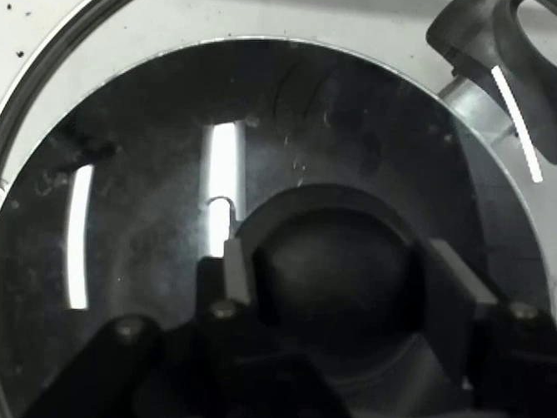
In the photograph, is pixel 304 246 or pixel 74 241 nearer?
pixel 304 246

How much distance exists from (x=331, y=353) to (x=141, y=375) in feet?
0.202

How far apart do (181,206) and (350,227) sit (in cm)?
7.4

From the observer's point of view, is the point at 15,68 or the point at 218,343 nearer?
the point at 218,343

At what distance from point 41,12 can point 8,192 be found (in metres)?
0.209

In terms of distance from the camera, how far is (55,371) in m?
0.209

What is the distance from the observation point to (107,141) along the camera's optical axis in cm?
21.3

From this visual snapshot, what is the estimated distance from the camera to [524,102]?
0.256 m

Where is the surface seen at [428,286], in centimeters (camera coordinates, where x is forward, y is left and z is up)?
(16.1, -3.8, -2.0)

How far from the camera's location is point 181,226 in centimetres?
21.1

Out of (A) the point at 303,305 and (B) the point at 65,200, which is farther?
(B) the point at 65,200

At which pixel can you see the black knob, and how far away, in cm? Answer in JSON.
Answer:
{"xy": [338, 256], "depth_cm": 15.5}

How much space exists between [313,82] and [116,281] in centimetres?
9.8

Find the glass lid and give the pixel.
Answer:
[342,131]

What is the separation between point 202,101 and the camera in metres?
0.215

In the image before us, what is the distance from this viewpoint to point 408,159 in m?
0.213

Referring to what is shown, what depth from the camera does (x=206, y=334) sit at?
4.66 inches

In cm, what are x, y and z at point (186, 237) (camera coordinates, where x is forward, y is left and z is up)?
(21.1, 3.2, -1.0)

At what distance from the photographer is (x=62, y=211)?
21.1 centimetres
